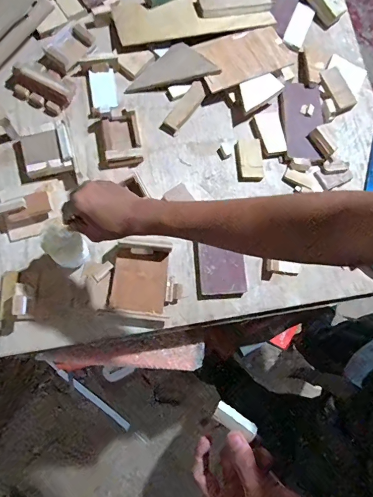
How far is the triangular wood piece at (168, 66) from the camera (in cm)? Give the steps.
Opposite edges: (124, 93), (219, 69)
True size: about 21.7 cm
Apparent size = sqrt((219 - 124)^2 + (93 - 69)^2) = 98 px
Focal length: about 360 px
Depth = focal length * true size / apparent size = 360 * 21.7 / 98 = 79.7 cm
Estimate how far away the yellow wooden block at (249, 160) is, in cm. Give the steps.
Opposite edges: (246, 139), (251, 182)
True size: about 9.4 cm
Apparent size = sqrt((251 - 246)^2 + (182 - 139)^2) = 43 px
Depth = focal length * true size / apparent size = 360 * 9.4 / 43 = 78.7 cm
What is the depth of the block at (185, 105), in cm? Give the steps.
Opposite edges: (202, 84), (163, 131)
True size: about 13.3 cm
Apparent size = sqrt((202 - 163)^2 + (131 - 84)^2) = 61 px
Depth = focal length * true size / apparent size = 360 * 13.3 / 61 = 78.5 cm
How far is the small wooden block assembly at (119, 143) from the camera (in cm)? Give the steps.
Opposite edges: (107, 116), (122, 168)
True size: about 11.1 cm
Apparent size = sqrt((122 - 107)^2 + (168 - 116)^2) = 54 px
Depth = focal length * true size / apparent size = 360 * 11.1 / 54 = 74.0 cm
